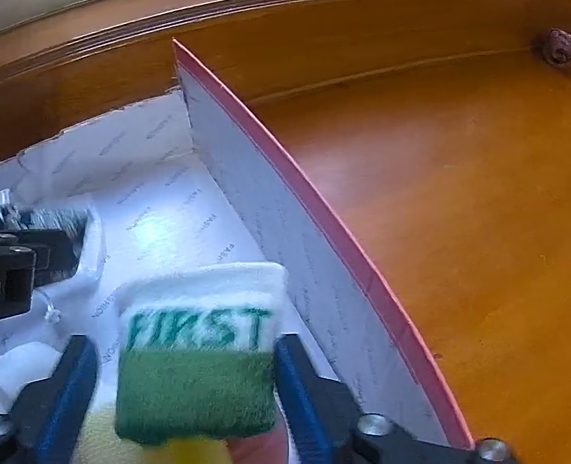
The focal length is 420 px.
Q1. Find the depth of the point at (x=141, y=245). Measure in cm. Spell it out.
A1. Twenty-four centimetres

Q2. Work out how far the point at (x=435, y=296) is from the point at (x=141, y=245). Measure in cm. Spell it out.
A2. Eighteen centimetres

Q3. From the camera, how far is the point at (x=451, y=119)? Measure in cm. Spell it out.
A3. Thirty-five centimetres

